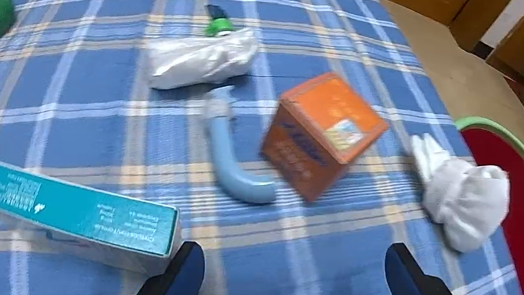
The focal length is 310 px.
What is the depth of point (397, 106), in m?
0.251
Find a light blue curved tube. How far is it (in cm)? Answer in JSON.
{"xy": [224, 161], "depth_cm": 15.4}
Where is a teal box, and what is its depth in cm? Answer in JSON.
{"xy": [78, 213], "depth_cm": 8.5}
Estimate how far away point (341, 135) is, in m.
0.141
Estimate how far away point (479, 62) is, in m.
1.885
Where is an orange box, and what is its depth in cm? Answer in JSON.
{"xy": [324, 136], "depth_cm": 13.8}
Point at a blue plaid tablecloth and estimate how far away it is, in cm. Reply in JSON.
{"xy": [53, 86], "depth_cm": 15.6}
